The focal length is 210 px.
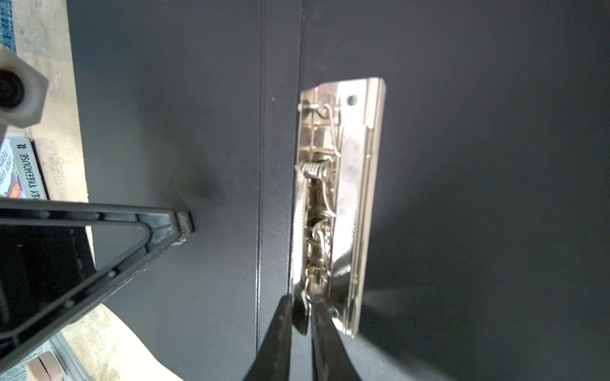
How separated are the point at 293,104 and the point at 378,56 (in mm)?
37

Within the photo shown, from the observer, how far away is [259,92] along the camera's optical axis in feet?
0.327

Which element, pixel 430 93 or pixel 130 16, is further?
pixel 130 16

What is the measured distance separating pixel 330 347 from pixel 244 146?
0.286 feet

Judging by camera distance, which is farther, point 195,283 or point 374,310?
point 195,283

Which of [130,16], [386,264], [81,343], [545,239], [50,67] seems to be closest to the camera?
[545,239]

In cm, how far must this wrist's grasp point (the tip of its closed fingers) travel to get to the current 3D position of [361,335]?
3.0

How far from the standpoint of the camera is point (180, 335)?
6.57 inches

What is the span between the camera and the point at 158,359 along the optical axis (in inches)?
7.75

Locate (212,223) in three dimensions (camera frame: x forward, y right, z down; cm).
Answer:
(13.1, -5.4, 2.0)

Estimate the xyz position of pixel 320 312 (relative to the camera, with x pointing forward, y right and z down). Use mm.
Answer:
(81, 7, 44)

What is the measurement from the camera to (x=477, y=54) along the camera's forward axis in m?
0.062

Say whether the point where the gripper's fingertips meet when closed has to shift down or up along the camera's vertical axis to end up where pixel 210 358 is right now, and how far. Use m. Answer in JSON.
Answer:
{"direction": "down", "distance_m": 0.063}

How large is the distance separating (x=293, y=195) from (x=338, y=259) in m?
0.034

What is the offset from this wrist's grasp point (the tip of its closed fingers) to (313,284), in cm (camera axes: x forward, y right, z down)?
(0.8, 0.6, -0.7)

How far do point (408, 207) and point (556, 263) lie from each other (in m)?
0.040

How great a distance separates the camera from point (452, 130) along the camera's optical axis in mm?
68

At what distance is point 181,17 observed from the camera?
4.59 inches

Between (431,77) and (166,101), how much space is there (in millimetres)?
141

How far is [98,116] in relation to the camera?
189mm

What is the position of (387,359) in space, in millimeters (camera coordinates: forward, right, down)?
(92, 37, 69)

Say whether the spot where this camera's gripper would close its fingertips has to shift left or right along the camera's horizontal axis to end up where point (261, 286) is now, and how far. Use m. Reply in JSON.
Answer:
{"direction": "left", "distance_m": 0.022}

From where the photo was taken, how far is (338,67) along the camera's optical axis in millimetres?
82

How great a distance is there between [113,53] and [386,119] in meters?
0.201

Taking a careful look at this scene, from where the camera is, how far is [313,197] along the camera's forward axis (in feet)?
0.322

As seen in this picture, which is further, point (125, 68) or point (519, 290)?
point (125, 68)

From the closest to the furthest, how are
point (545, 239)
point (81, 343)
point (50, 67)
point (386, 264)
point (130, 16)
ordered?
point (545, 239) → point (386, 264) → point (130, 16) → point (50, 67) → point (81, 343)
